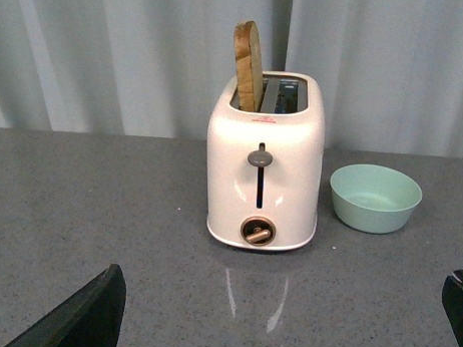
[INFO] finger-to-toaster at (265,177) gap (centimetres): 30.9
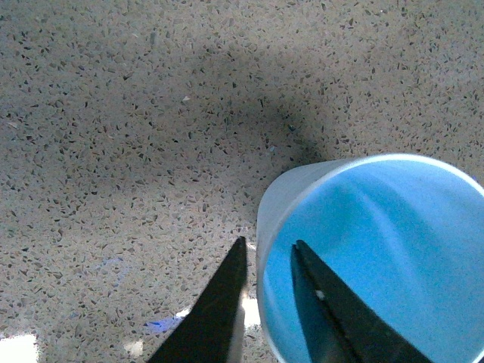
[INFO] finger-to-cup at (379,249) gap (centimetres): 7.0
